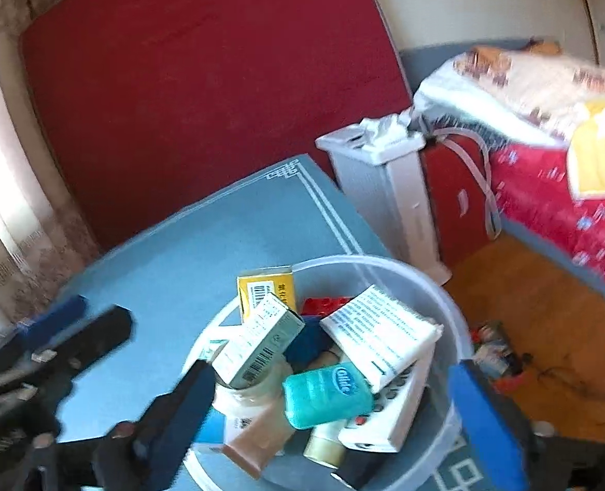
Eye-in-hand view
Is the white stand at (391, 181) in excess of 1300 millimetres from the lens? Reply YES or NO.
NO
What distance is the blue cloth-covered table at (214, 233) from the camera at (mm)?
531 millimetres
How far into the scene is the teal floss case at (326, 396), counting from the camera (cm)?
15.3 centimetres
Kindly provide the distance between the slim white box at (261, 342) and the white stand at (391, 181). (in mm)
894 millimetres
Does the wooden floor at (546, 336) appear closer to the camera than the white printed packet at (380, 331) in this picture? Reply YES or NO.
NO
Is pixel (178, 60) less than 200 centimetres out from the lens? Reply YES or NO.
YES
